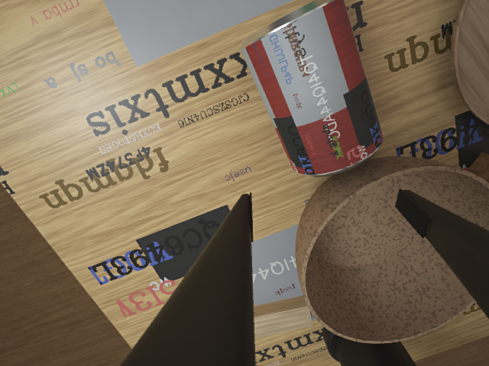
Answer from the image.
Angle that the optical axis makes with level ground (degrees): 67
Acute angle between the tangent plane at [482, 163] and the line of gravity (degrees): 0
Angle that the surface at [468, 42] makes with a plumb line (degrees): 90
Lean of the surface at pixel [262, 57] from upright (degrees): 39
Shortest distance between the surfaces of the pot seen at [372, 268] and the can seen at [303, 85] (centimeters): 1.1
